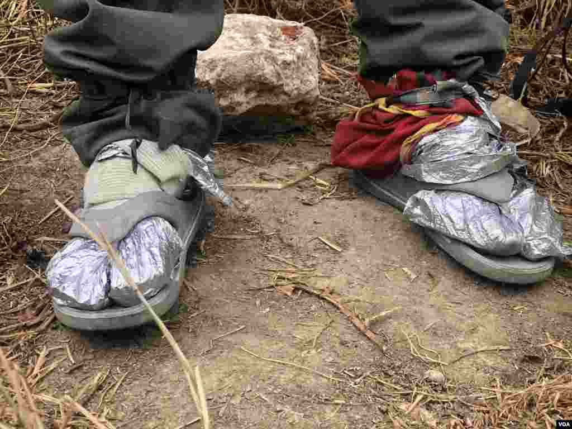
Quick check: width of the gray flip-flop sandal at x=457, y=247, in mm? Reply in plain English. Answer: Side to side, the width of the gray flip-flop sandal at x=457, y=247 is about 88 mm.
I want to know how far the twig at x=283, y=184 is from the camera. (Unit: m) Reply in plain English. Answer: The camera sees the twig at x=283, y=184 at a depth of 1.089 m.
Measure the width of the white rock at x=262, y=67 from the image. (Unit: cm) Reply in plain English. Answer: The span of the white rock at x=262, y=67 from edge to edge is 14.5 cm.
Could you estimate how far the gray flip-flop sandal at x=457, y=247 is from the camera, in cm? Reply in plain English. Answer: The gray flip-flop sandal at x=457, y=247 has a depth from the camera of 92.3 cm.
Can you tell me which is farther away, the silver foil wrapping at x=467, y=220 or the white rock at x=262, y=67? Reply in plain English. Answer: Of the silver foil wrapping at x=467, y=220 and the white rock at x=262, y=67, the one farther from the camera is the white rock.
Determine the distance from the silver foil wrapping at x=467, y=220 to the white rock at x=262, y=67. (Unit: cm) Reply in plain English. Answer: The silver foil wrapping at x=467, y=220 and the white rock at x=262, y=67 are 37.3 cm apart.
